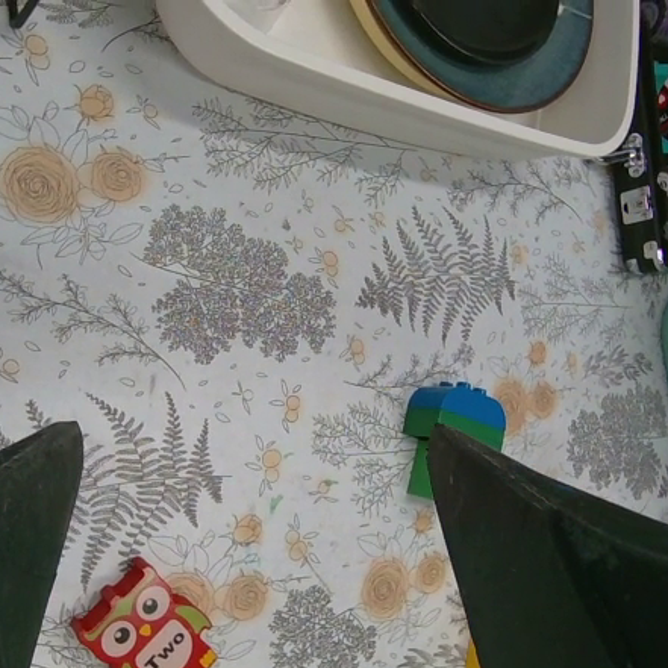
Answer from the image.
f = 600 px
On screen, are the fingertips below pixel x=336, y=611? No.
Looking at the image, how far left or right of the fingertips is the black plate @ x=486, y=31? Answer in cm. 15 centimetres to the right.
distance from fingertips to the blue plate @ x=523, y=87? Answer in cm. Roughly 39 centimetres.
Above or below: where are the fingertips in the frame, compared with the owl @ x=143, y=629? Above.
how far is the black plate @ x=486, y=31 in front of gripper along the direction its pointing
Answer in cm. Roughly 35 centimetres.
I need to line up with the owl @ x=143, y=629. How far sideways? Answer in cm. 6 centimetres to the left.
